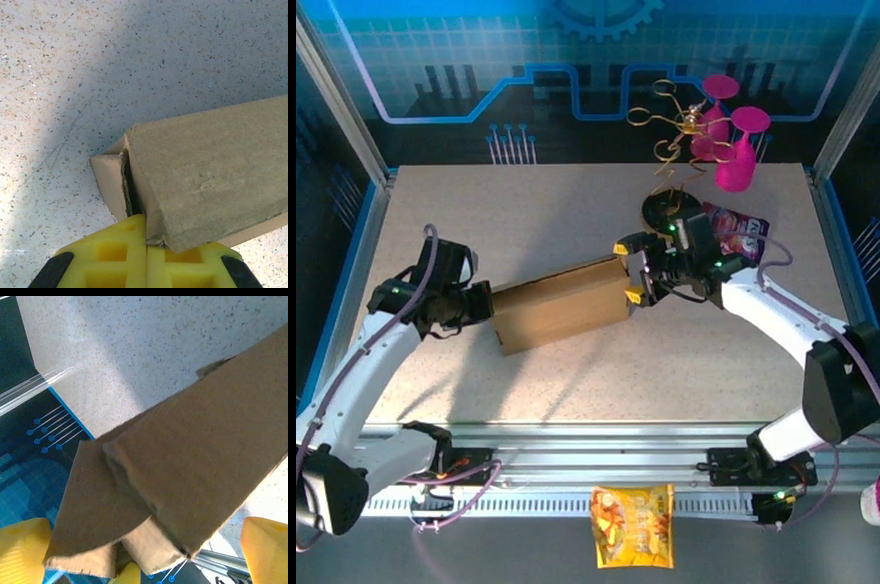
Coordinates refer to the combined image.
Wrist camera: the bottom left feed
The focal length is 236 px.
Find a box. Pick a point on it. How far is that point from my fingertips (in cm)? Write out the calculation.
Where the fingertips would meet: at (145, 529), depth ≈ 9.3 cm
Box: at (207, 458), depth ≈ 9.5 cm
Ahead = object depth - fingertip depth = 9.5 - 9.3 = 0.2 cm
Right of the fingertips ≈ 2.5 cm
Down from the fingertips ≈ -2.8 cm
Straight-line distance = sqrt(ahead^2 + right^2 + down^2) = sqrt(0.2^2 + 2.5^2 + (-2.8)^2) = 3.8 cm
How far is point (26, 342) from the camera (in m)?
0.610
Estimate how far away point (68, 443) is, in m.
0.751
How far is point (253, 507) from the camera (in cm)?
32.1
